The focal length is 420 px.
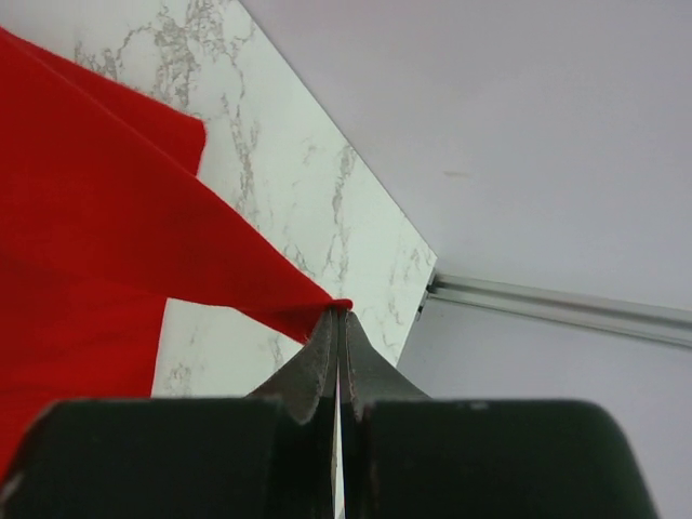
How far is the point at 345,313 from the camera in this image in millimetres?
141

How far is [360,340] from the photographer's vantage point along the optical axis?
11.2cm

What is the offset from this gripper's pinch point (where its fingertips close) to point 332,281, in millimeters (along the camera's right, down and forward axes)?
(-8, -2, 219)

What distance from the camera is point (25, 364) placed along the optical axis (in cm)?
19.7

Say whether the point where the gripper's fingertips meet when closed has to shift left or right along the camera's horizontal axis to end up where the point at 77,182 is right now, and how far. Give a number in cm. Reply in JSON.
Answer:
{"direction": "left", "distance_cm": 11.4}

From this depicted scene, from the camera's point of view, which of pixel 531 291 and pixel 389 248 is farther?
pixel 531 291

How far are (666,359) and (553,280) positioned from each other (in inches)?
4.76

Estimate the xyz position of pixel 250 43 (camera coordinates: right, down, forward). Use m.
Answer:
(-0.062, -0.144, 0.278)

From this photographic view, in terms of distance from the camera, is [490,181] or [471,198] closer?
[490,181]

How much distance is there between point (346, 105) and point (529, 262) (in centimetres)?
24.4

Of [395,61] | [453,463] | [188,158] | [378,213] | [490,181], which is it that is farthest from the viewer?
[378,213]

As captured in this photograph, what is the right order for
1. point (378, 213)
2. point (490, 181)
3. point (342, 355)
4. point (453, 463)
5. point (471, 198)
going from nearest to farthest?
point (453, 463) → point (342, 355) → point (490, 181) → point (471, 198) → point (378, 213)

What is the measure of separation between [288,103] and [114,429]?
305mm

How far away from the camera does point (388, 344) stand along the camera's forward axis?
0.447 m

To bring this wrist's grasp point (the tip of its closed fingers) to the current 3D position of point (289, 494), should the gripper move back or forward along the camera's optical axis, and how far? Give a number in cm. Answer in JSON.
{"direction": "back", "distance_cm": 10.4}

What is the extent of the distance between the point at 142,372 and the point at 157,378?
0.061 feet

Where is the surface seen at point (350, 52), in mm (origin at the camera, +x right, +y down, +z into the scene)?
(4, -135, 273)

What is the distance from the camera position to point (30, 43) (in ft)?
0.599

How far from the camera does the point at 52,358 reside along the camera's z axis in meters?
0.205

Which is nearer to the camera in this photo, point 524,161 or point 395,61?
point 395,61

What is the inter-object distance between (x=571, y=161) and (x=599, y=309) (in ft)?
0.717

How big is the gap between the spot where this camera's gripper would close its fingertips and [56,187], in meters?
0.136

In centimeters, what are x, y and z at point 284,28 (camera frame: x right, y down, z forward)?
(-3.9, -15.3, 27.6)

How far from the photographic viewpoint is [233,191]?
0.282 meters

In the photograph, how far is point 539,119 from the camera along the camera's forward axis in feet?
0.849

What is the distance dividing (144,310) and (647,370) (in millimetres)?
439

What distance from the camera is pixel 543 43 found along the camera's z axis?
214 millimetres
